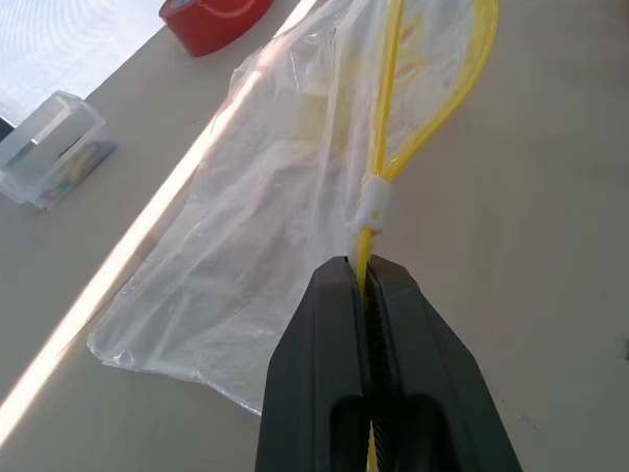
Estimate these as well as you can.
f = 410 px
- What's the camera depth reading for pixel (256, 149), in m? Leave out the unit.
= 0.239
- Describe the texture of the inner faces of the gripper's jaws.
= Ridged
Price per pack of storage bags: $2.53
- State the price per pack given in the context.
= $2.53
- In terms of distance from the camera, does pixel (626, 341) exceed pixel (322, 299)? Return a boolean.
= True
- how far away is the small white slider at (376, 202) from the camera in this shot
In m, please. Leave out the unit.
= 0.091
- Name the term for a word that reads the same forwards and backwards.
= Palindrome
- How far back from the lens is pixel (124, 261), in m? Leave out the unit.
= 0.254
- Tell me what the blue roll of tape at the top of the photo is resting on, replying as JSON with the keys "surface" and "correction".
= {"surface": "a grey surface", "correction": "The roll of tape is red, not blue."}
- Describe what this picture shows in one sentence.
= A black gripper holds the yellow edge of a clear plastic zip bag over a grey surface, with a roll of red tape and a small clear plastic box nearby.
